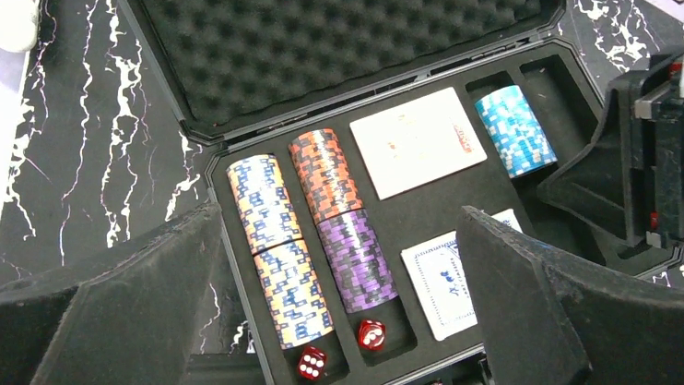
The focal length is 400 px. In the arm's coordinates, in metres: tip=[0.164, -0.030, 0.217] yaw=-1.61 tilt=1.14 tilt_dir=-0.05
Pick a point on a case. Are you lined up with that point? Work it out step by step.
Case: pixel (300, 34)
Where the gripper would land, going straight down: (334, 243)
Error right in the picture ~ -0.027 m
Error up in the picture ~ 0.161 m
Picture right, in the arm's axes = (cos(yaw), sin(yaw)) = (cos(-1.61), sin(-1.61)) = (-0.039, -0.999)
Picture up, in the arm's axes = (-sin(yaw), cos(yaw)) = (0.999, -0.039)
Move = error right * picture right + error up * picture up = -0.027 * (-0.039, -0.999) + 0.161 * (0.999, -0.039) = (0.162, 0.021) m
New position = tip + move = (0.164, -0.030) + (0.162, 0.021) = (0.326, -0.009) m
Length of the move = sqrt(0.162**2 + 0.021**2) = 0.163 m
Lined up (within 0.02 m)? 0.163 >= 0.02, so no
